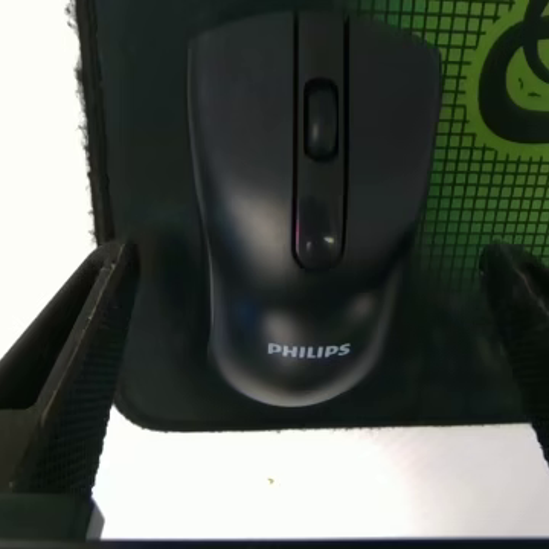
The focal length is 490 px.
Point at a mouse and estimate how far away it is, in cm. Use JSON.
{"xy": [313, 92], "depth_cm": 9.9}
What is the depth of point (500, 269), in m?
0.122
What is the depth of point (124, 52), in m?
0.125
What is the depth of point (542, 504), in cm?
19.6
